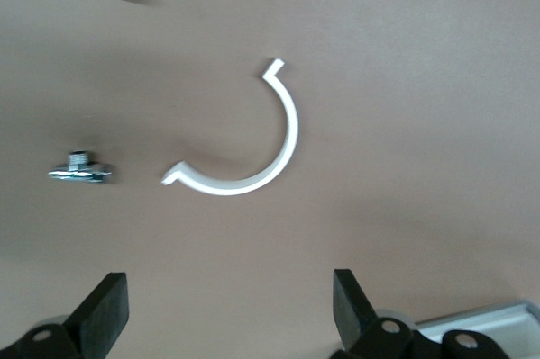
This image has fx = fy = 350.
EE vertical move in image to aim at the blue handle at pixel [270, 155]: Not in view
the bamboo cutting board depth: Not in the image
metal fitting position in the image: [81, 172]
